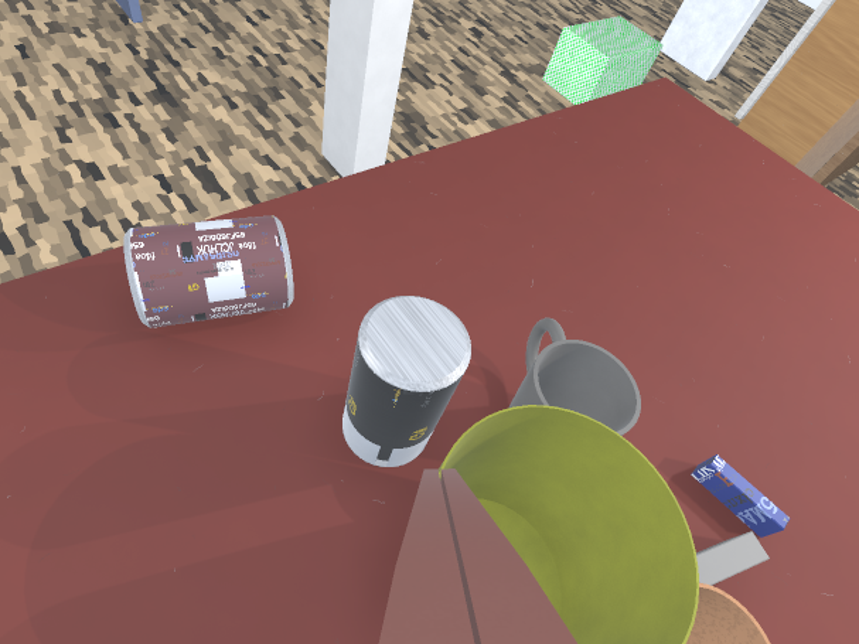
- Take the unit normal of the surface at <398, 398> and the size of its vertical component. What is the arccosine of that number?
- 90°
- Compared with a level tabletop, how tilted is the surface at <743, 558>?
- 0°
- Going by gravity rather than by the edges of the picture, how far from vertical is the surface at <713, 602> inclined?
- 1°
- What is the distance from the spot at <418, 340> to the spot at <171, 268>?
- 18.7 cm
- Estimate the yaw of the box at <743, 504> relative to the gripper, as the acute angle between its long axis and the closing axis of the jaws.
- 48°
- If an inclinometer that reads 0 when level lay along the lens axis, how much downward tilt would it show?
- 51°
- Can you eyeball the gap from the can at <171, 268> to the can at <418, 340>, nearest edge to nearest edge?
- 8.5 cm
